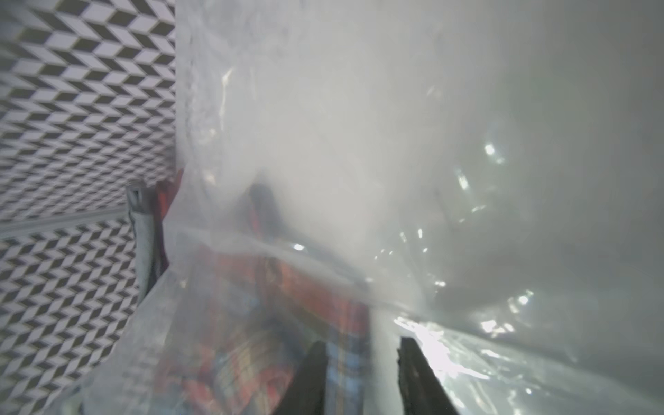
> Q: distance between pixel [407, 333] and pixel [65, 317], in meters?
0.852m
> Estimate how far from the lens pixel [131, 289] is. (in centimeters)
65.2cm
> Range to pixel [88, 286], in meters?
0.599m
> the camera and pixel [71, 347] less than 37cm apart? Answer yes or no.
No
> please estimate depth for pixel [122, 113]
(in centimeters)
38.8cm
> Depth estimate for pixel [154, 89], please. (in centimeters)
37.0cm
